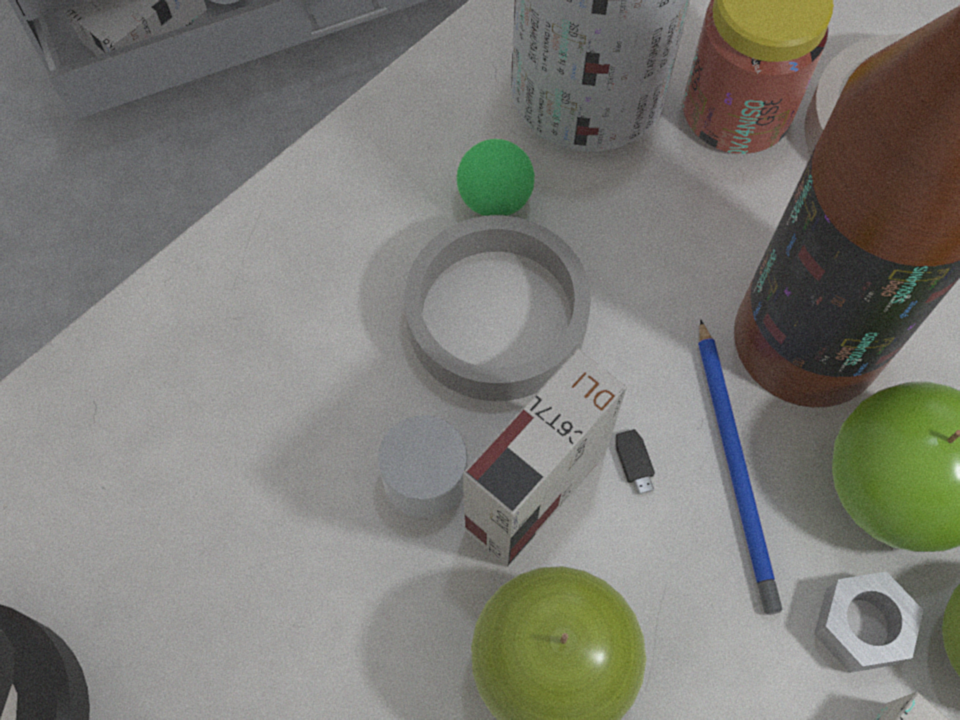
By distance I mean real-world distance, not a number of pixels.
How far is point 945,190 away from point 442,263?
0.27m

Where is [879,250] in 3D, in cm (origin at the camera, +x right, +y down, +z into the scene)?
(14.9, -4.1, 43.5)

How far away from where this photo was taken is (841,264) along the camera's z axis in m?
0.46

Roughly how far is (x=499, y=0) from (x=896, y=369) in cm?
30.3

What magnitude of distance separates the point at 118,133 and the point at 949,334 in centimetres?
144.0

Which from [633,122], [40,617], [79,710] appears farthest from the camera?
[633,122]

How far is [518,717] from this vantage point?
18.44 inches

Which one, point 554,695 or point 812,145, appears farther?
point 812,145

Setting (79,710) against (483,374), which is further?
(483,374)

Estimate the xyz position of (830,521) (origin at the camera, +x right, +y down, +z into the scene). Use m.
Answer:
(0.166, 0.077, 0.553)

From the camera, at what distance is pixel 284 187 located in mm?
624

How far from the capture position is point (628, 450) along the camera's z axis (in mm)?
561

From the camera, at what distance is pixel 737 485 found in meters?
0.55

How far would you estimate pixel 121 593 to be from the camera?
0.54 meters

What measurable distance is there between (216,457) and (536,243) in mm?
190

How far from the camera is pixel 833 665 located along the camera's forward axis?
52.7 centimetres

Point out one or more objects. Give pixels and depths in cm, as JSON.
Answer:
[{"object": "ball", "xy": [495, 179], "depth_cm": 58.3}, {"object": "plug", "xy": [635, 460], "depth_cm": 55.9}]

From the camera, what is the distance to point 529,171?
59.2 centimetres
